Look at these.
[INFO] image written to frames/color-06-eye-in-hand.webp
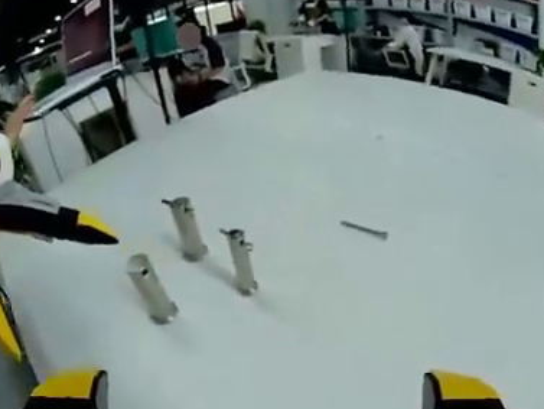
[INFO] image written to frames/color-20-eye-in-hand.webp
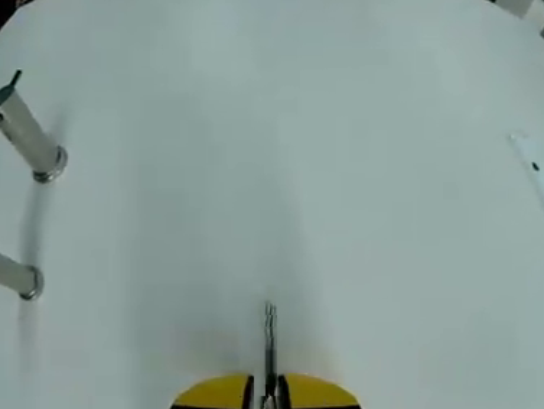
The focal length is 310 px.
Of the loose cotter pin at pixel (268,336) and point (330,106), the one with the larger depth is point (330,106).
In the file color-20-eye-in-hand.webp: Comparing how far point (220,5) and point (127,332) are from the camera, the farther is point (220,5).
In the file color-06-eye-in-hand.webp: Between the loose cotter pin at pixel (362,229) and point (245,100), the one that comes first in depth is the loose cotter pin at pixel (362,229).
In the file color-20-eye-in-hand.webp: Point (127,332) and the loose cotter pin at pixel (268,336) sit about 6 centimeters from each other.
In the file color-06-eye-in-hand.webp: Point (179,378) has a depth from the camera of 19 centimeters.
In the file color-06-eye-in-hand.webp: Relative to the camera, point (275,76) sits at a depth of 354 centimeters.
